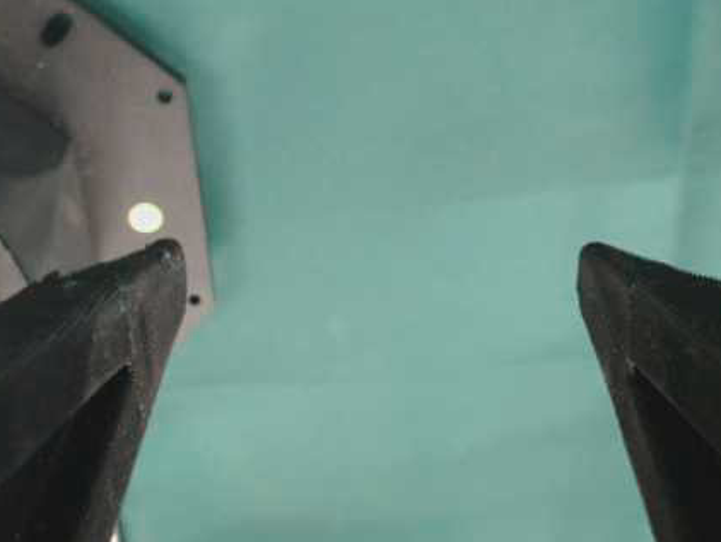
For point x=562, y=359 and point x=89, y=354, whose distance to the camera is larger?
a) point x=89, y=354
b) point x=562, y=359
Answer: b
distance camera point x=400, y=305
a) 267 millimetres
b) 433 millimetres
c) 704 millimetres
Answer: b
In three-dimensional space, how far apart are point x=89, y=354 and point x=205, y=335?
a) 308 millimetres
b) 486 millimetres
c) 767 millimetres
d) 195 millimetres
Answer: a
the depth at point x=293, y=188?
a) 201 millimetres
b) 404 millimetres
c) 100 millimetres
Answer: b
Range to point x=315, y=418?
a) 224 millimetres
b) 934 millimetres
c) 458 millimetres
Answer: c
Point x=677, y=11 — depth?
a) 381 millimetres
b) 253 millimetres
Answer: a
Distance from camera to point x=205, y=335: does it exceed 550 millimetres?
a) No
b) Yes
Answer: a
